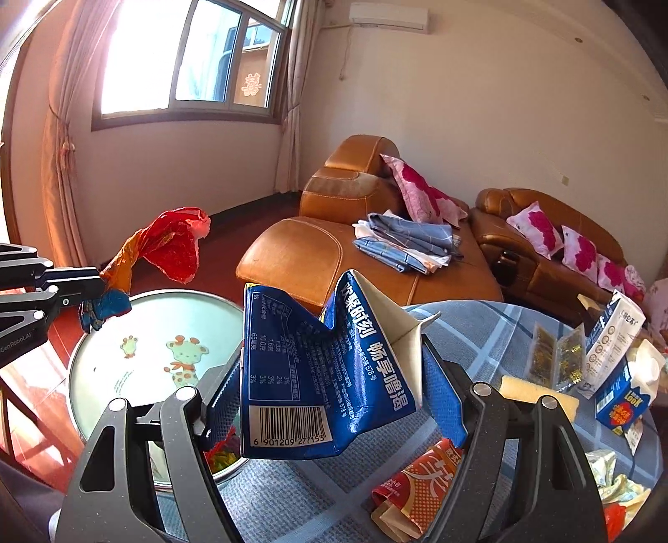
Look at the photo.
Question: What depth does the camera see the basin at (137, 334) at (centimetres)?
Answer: 23.6 cm

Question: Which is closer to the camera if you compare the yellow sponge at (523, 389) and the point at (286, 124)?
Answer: The yellow sponge at (523, 389)

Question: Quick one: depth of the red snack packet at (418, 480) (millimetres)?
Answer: 107 mm

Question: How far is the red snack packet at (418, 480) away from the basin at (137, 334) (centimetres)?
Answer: 31.1 cm

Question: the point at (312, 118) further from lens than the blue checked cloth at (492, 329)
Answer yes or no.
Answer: Yes

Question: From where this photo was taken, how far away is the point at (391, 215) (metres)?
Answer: 1.150 m

